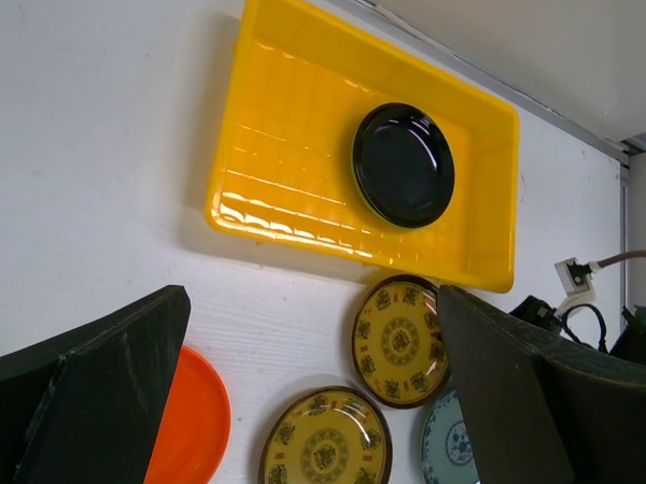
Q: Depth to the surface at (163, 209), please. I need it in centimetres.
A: 38.9
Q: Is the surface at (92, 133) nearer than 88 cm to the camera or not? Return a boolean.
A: true
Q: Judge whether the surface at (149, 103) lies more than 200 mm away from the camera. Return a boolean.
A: true
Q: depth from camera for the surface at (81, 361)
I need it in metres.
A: 0.086
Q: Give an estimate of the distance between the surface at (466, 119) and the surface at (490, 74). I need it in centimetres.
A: 12.7
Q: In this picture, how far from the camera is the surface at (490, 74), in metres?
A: 0.632
